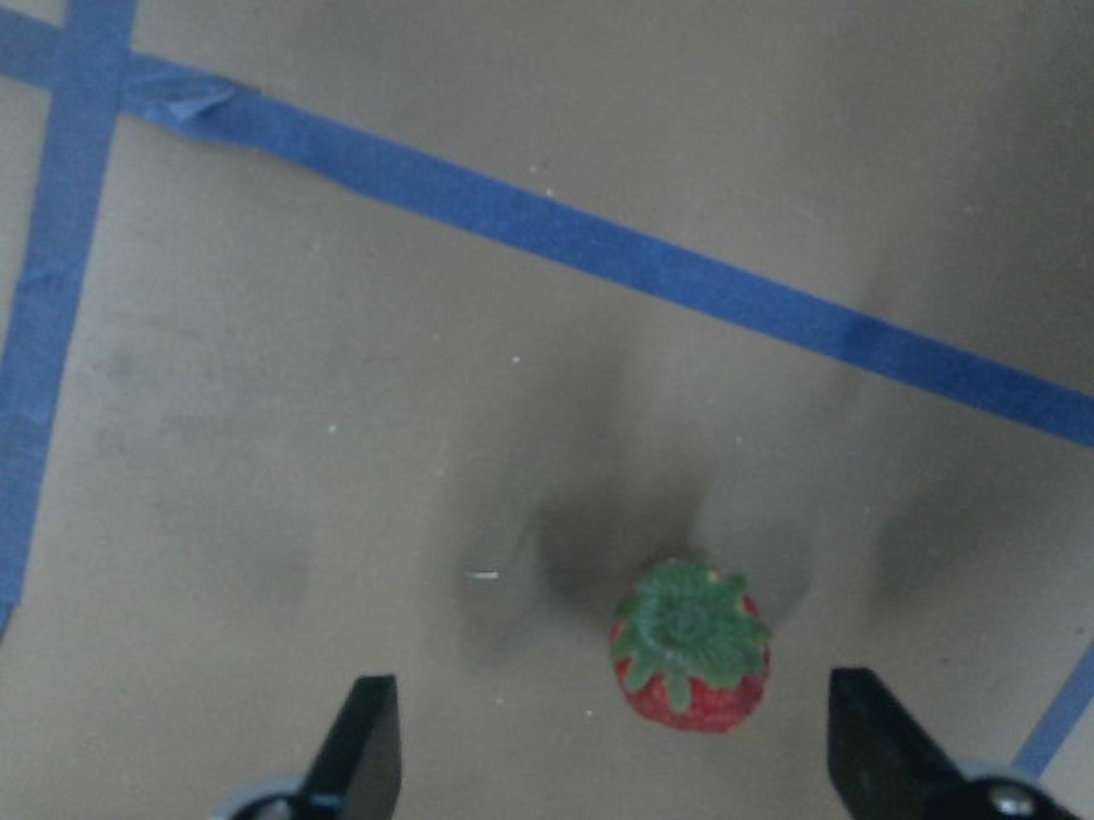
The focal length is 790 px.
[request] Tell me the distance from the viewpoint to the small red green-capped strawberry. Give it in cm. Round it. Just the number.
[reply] 16
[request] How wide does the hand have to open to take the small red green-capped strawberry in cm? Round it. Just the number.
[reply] 3
